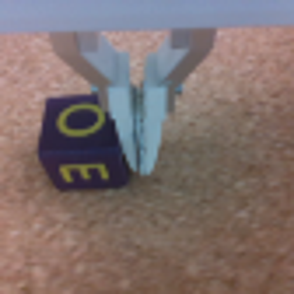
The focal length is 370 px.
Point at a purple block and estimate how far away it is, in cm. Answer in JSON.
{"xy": [78, 148], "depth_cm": 15.7}
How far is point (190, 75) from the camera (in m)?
0.230
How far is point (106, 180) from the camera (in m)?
0.177
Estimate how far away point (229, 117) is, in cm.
21.0
